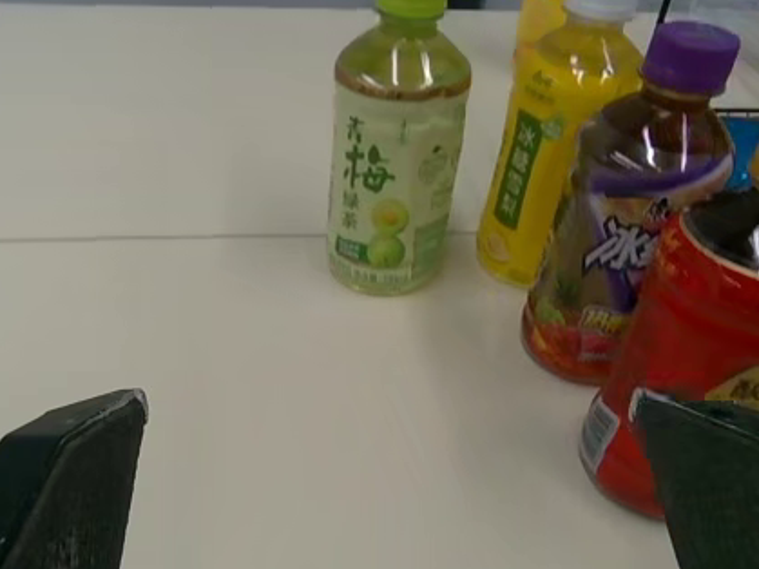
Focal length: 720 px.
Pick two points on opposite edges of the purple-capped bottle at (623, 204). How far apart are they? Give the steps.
True size ~ 15.0 cm
Edges: (531, 354), (729, 33)
Size in pixels = sqrt((729 - 531)**2 + (354 - 33)**2) = 377 px
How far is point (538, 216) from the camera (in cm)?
35.2
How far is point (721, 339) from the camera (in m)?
0.22
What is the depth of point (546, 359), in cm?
33.1
